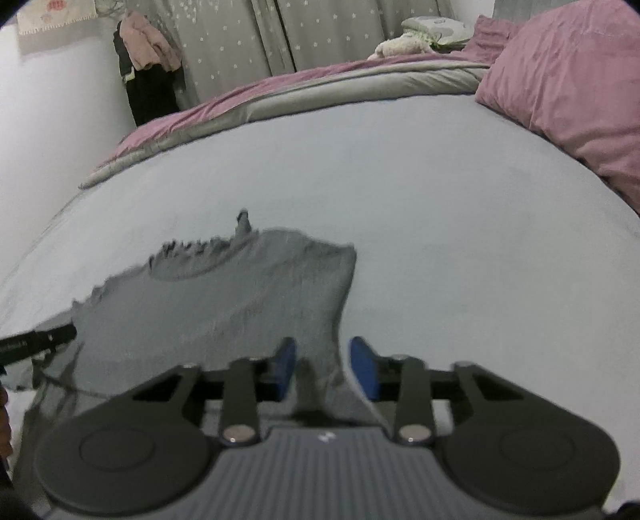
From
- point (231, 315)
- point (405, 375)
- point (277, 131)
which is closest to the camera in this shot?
point (405, 375)

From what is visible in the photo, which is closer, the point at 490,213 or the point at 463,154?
the point at 490,213

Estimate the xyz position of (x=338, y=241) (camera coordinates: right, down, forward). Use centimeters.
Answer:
(1.1, -3.2, 27.8)

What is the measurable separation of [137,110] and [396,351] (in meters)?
2.801

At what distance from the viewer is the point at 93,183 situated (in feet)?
3.442

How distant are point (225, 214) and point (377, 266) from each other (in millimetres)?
238

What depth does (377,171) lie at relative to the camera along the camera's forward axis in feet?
1.223

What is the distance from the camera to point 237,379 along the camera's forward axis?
0.080 meters

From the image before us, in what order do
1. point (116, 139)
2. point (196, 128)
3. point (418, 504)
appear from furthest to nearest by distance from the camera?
point (116, 139) > point (196, 128) > point (418, 504)

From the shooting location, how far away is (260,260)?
27.5 cm

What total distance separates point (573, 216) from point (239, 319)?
0.335 meters

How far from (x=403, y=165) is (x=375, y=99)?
0.492m

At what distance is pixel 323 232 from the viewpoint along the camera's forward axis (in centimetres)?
29.6

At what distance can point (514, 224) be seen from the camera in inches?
9.40

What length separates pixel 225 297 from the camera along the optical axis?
0.251 m

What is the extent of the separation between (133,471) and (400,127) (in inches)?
23.24

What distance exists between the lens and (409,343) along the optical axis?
0.183 metres

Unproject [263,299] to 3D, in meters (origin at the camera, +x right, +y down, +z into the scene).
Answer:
(-0.051, 0.019, 0.238)

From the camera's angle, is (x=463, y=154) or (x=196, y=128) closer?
(x=463, y=154)

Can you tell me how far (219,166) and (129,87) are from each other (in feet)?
7.589

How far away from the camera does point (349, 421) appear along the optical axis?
13.8cm

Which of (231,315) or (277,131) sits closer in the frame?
(231,315)

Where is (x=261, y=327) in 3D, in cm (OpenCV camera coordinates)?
(-4.8, 3.9, 21.5)
